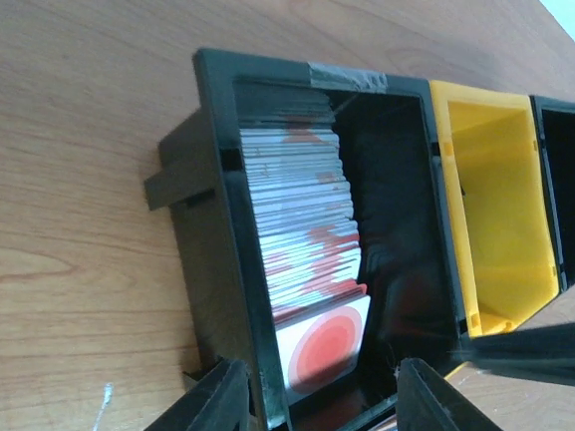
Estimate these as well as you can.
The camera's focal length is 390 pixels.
is it lined up with the black bin at (382, 117) within 3 centimetres or not

no

Compute the depth of the black bin at (382, 117) in camera coordinates. (Unit: cm)

20.3 centimetres

